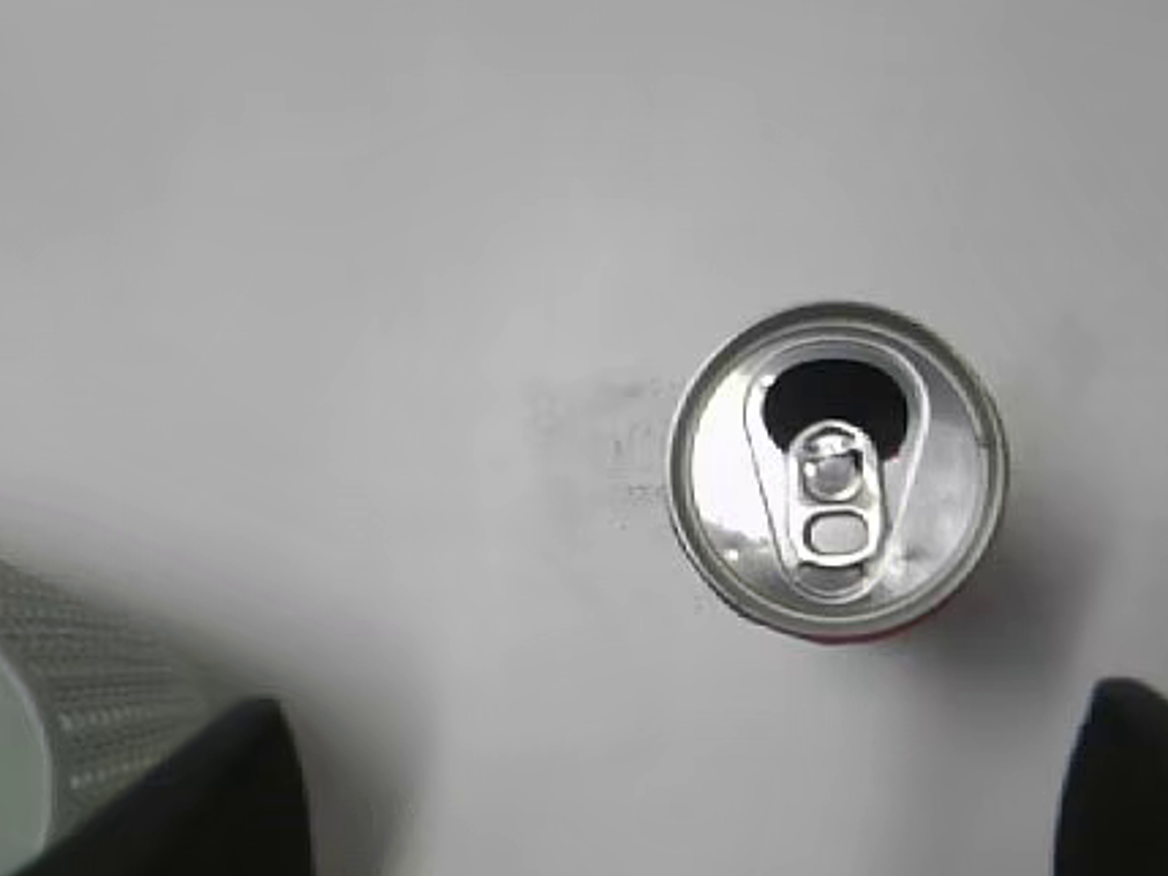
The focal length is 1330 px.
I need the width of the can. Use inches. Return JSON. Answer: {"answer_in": 2.2}
